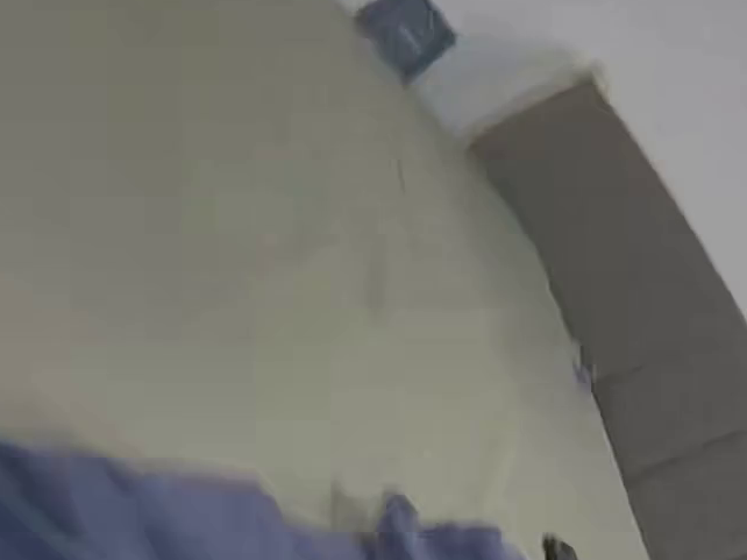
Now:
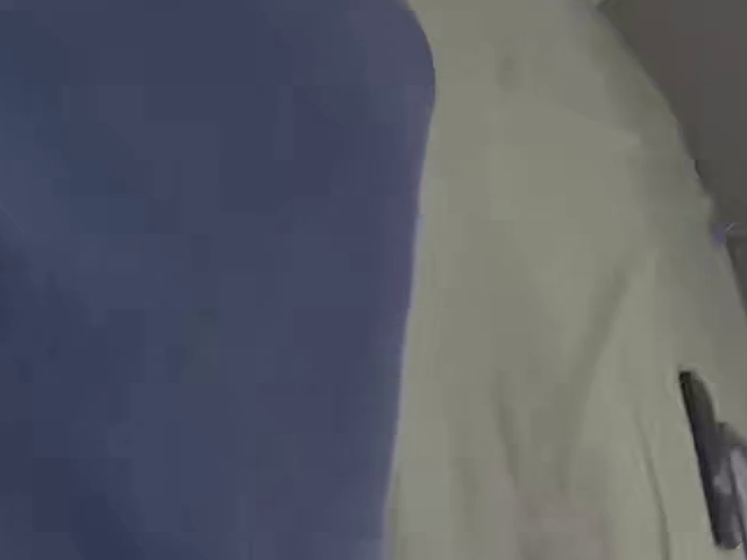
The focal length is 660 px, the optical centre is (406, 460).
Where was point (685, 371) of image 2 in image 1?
[550, 538]
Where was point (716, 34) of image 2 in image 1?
[579, 175]
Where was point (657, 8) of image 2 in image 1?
[526, 151]
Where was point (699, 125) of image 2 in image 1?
[564, 268]
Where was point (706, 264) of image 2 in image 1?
[570, 415]
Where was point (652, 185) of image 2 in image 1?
[514, 355]
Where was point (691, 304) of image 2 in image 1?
[554, 465]
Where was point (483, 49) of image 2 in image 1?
[350, 289]
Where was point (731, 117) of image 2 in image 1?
[593, 259]
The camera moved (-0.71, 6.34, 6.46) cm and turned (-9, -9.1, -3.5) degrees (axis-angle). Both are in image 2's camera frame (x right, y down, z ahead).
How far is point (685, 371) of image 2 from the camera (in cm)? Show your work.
Match in image 1: (550, 538)
Lens distortion: too large to triangulate
Estimated depth ≈ 51.3 cm
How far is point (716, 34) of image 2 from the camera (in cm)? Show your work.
Match in image 1: (579, 175)
Lens distortion: too large to triangulate
Estimated depth ≈ 88.6 cm
